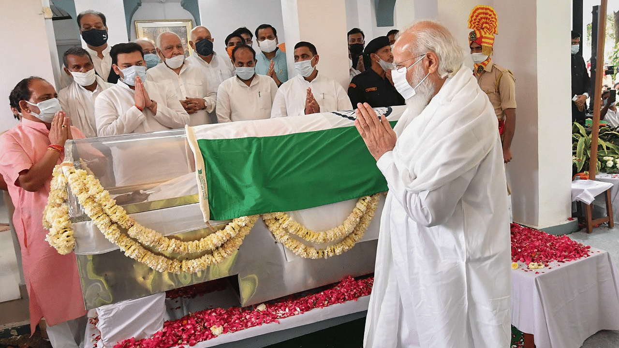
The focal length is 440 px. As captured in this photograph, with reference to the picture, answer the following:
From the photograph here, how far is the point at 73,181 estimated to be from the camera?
7.72ft

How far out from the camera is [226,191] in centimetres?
268

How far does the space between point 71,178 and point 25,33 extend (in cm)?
179

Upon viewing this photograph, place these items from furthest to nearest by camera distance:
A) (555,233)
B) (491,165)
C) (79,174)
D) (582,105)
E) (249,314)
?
(582,105) > (555,233) > (249,314) > (79,174) > (491,165)

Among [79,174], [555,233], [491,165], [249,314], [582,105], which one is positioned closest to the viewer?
[491,165]

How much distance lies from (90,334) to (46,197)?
98cm

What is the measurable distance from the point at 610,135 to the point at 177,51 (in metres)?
5.83

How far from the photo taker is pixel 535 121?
4.71 meters

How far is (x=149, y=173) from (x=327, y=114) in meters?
1.26

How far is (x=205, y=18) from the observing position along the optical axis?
9.38 m

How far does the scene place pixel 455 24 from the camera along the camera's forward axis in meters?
4.92

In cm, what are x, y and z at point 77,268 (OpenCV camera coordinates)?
(-163, 66, 311)

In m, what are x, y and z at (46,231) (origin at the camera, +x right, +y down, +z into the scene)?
(-1.80, 0.39, 3.04)

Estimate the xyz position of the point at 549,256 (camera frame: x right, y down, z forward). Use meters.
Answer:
(1.56, 0.54, 2.88)

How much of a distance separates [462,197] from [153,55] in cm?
337

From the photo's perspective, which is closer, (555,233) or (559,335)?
(559,335)

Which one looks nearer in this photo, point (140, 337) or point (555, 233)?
point (140, 337)

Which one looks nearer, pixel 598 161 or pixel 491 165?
pixel 491 165

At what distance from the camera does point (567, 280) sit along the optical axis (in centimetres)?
275

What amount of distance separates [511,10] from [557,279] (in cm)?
328

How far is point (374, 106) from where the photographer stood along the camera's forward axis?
4316 mm

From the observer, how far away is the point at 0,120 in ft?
11.1

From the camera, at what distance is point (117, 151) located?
2635 millimetres
